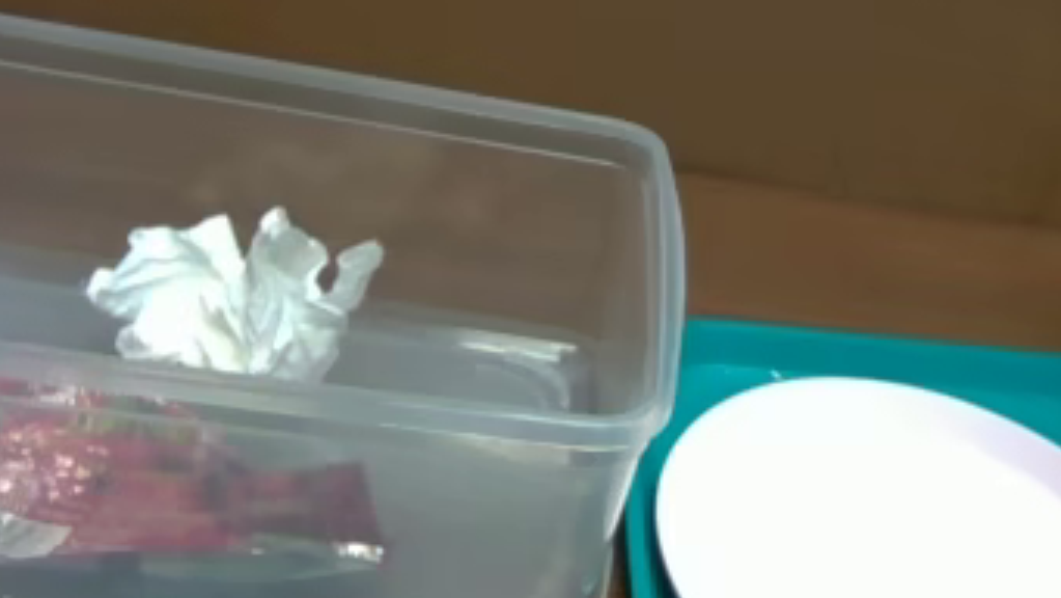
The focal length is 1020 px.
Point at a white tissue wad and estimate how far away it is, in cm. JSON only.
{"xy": [234, 313], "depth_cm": 32.6}
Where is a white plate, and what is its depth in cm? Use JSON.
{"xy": [934, 590], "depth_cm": 33.8}
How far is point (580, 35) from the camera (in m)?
0.576
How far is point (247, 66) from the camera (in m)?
0.362
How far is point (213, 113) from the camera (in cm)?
36.6
